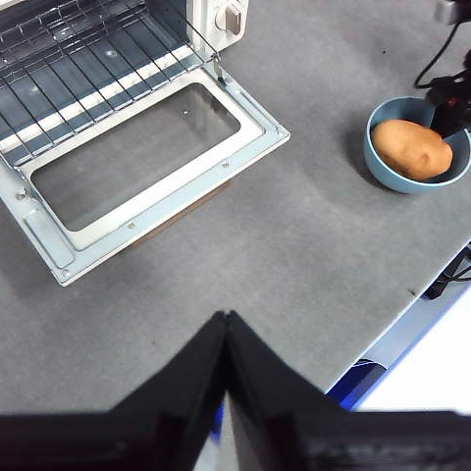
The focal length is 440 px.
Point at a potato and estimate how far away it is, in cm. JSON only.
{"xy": [412, 149], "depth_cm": 48.8}
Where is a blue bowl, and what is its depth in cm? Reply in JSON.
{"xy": [410, 108], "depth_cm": 52.9}
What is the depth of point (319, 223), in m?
0.510
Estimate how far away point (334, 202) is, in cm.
52.3
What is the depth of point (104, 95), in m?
0.502
